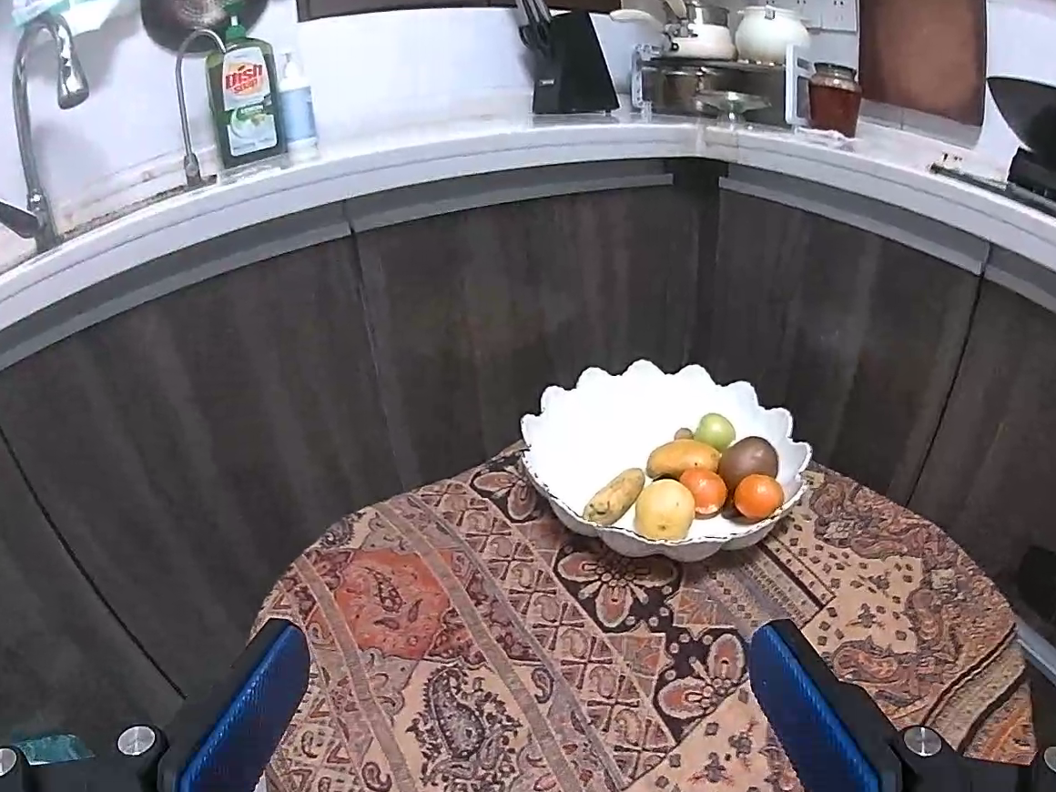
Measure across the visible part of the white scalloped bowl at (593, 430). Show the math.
True span ≈ 27.1 cm
Edges: (528, 446), (802, 476)
Apparent span = √((802 - 528)² + (476 - 446)²) = 276 px
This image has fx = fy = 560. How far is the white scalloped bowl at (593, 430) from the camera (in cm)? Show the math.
Distance from the camera = focal length × true span / apparent span = 560 × 27.1 / 276 = 55.0 cm
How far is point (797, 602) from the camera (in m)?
0.441
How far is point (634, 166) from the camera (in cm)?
58.4
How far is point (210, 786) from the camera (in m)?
0.064
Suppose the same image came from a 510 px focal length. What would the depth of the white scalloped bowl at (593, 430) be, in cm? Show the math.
Distance from the camera = focal length × true span / apparent span = 510 × 27.1 / 276 = 50.1 cm
